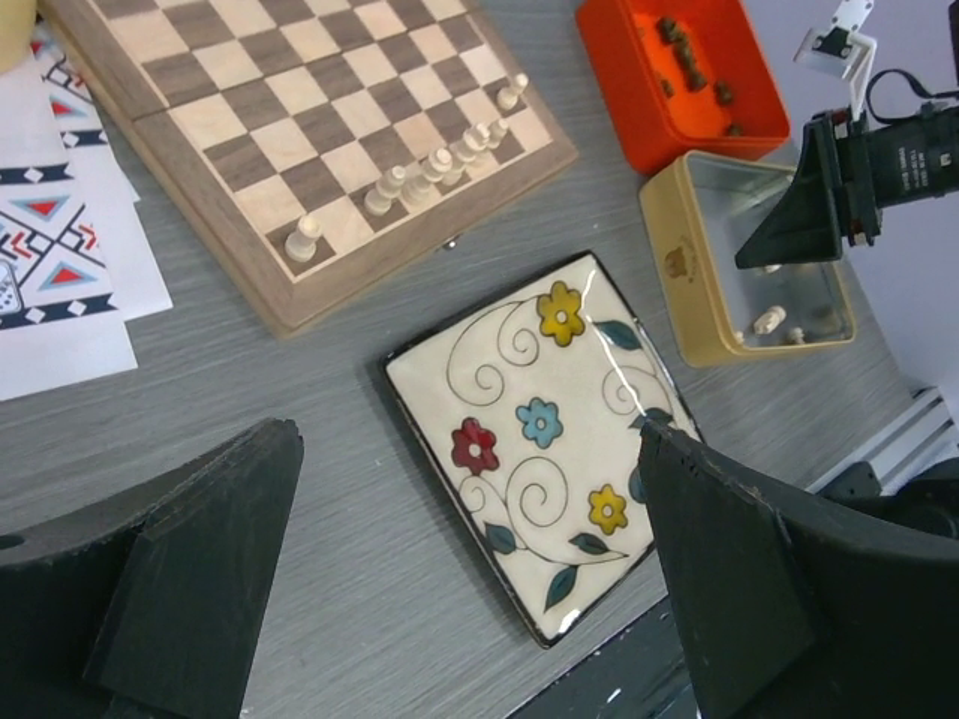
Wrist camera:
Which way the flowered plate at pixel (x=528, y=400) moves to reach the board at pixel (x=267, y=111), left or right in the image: left.
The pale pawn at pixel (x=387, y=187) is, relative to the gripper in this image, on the left.
